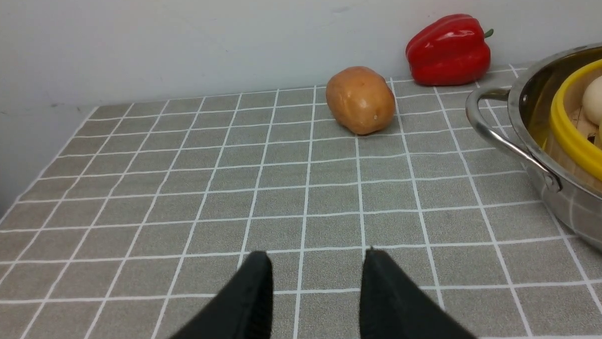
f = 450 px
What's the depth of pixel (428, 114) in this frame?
About 0.461 meters from the camera.
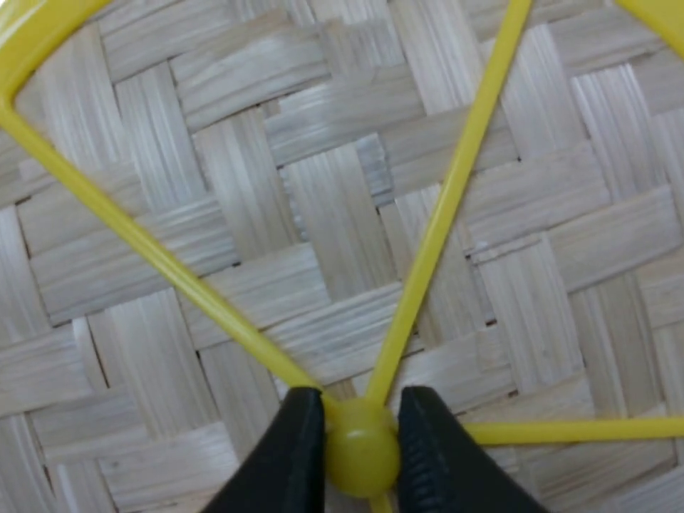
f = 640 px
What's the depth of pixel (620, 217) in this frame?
About 0.120 meters from the camera.
